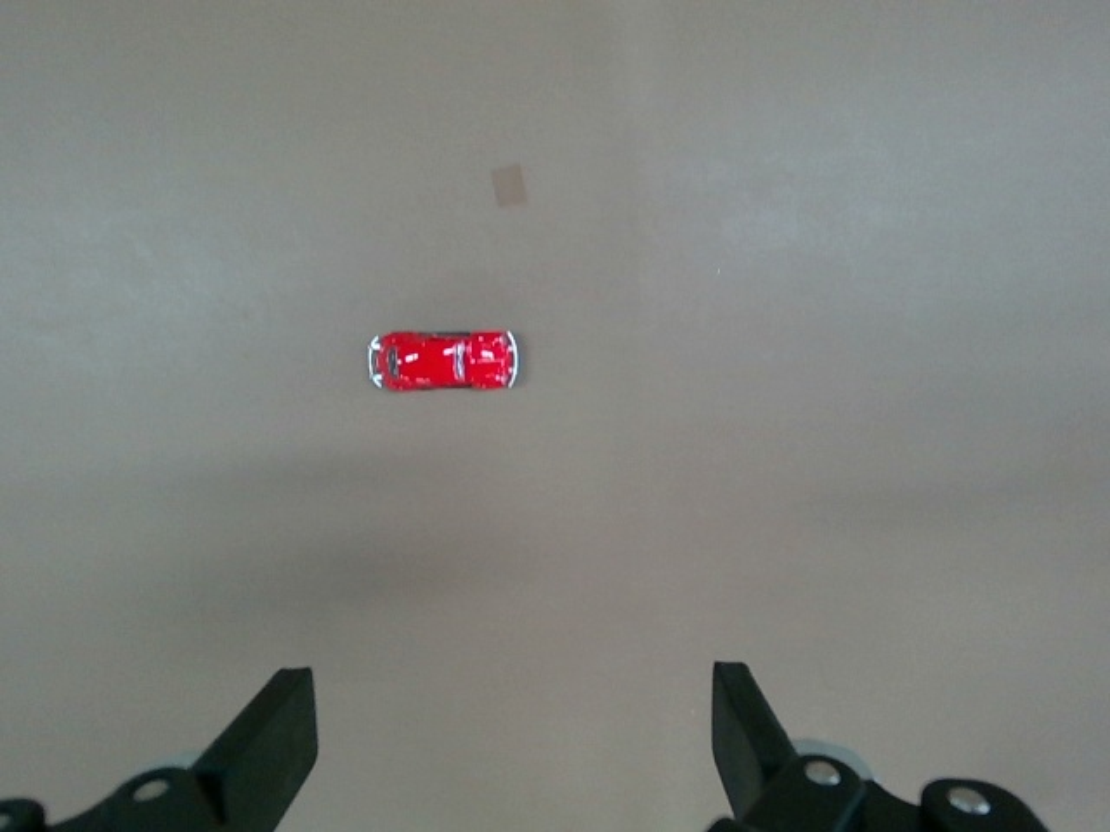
Width-wise, the beetle comes in at 4.1 centimetres.
Judging from the image, the beetle is about 12.0 centimetres long.
The photo places the beetle at a depth of 51.4 centimetres.
